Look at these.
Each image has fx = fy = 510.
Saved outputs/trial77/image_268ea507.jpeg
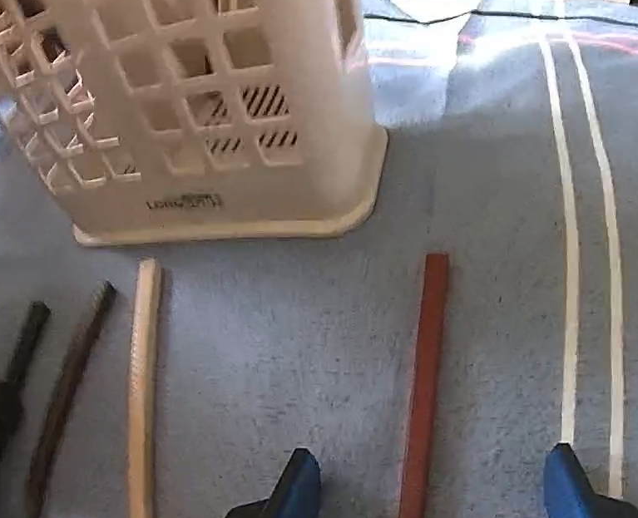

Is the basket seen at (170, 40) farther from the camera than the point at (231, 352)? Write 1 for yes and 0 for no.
0
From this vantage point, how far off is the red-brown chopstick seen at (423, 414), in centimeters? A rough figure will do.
Looks like 12cm.
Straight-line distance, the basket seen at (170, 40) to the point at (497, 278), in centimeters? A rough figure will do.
It comes to 11cm.
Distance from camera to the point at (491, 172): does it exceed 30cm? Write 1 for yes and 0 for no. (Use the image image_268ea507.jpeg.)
0
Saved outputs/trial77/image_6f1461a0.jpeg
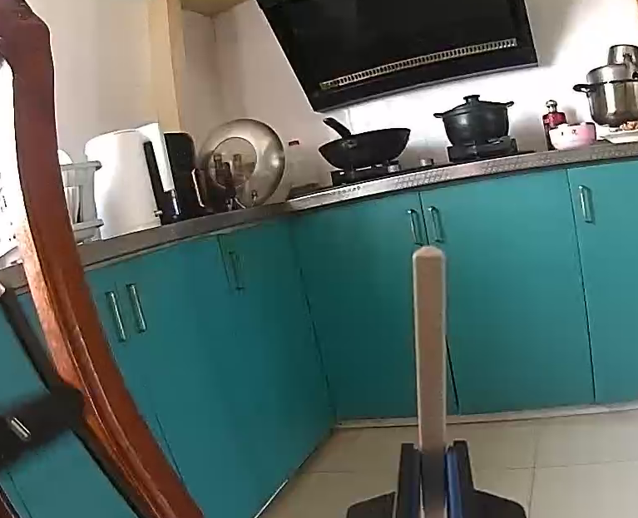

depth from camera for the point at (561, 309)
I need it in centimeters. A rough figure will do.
About 129cm from the camera.
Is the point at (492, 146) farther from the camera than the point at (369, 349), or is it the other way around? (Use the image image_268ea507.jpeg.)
The farther one is the point at (492, 146).
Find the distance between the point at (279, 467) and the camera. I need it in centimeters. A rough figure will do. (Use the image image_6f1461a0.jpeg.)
Roughly 129cm from the viewpoint.
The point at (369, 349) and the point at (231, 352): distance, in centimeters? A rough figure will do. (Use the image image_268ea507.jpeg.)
Roughly 4cm.
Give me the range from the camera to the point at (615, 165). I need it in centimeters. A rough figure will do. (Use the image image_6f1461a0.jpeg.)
It's 116cm away.
